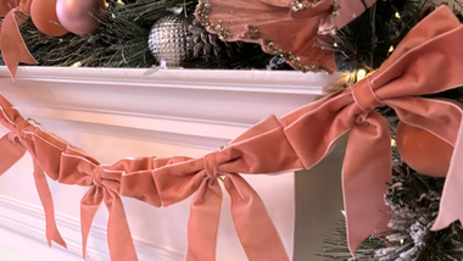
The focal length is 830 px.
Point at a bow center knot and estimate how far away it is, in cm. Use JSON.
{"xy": [366, 98], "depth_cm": 94.5}
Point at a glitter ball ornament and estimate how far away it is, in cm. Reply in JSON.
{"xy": [168, 40], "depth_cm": 115.6}
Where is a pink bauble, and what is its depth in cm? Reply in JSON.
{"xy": [81, 7], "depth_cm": 125.9}
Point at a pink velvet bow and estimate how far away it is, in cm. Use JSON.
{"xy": [243, 209], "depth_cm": 105.6}
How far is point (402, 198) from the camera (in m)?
1.00
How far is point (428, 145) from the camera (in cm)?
95.8
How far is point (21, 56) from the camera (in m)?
1.37
